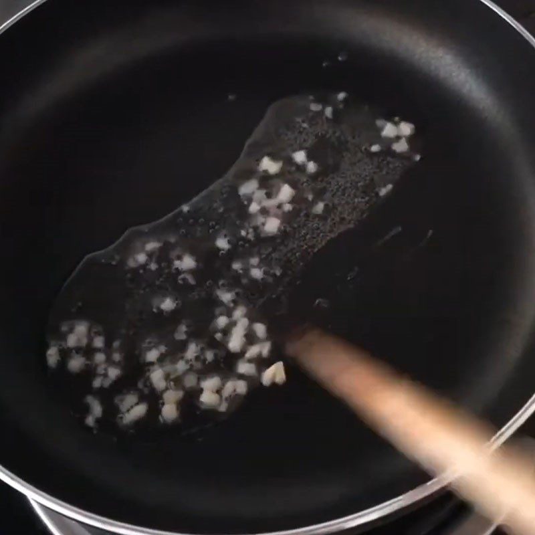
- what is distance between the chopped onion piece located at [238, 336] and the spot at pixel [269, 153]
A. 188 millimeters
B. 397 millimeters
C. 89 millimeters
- C
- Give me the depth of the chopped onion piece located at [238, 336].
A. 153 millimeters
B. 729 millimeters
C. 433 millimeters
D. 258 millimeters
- C
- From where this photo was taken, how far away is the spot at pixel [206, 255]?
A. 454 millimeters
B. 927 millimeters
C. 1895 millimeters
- A
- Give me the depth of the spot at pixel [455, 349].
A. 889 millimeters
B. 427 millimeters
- B
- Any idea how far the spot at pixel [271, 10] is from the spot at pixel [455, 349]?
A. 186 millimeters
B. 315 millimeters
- A
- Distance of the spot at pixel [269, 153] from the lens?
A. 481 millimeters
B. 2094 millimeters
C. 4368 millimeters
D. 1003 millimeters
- A
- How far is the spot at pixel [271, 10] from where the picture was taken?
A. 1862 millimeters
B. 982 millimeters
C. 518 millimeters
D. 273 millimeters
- C
